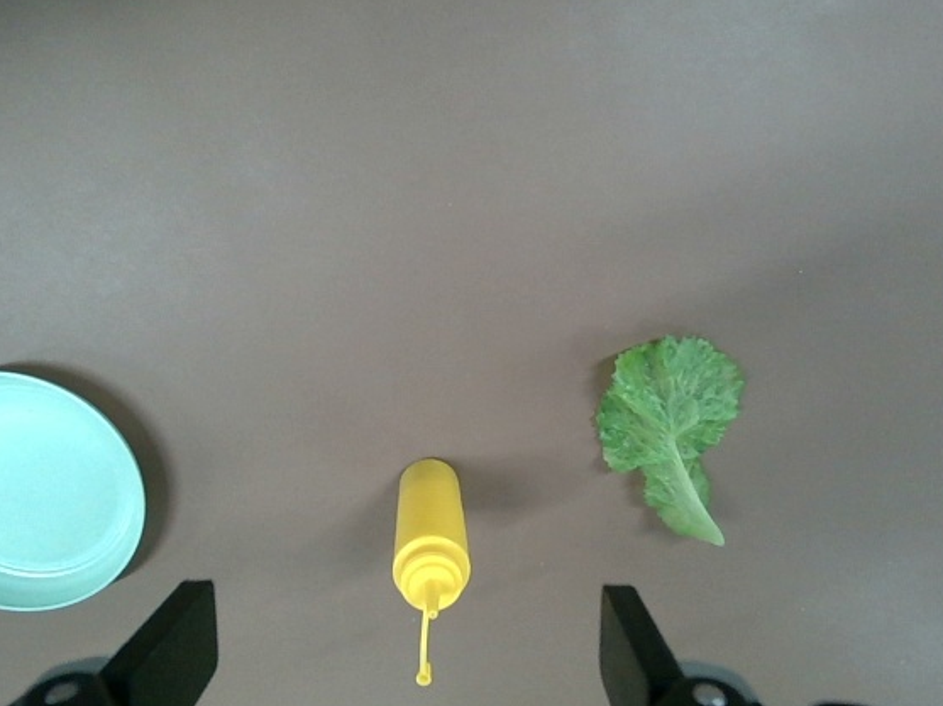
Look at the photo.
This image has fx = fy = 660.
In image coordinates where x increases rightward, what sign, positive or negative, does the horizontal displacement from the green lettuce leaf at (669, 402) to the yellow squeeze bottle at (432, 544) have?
Negative

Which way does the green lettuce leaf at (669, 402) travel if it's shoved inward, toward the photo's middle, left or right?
Left

